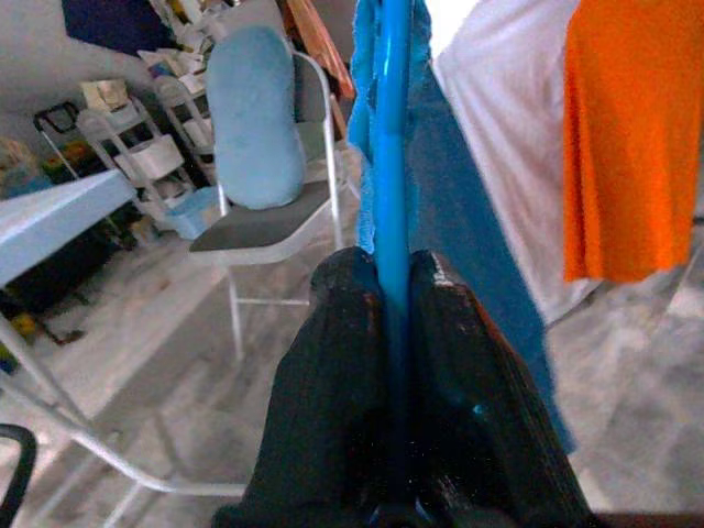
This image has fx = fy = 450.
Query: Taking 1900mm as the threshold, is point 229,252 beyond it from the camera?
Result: Nope
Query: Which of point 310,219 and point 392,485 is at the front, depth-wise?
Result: Point 392,485
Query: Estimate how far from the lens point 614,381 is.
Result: 876mm
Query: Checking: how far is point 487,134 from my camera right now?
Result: 826mm
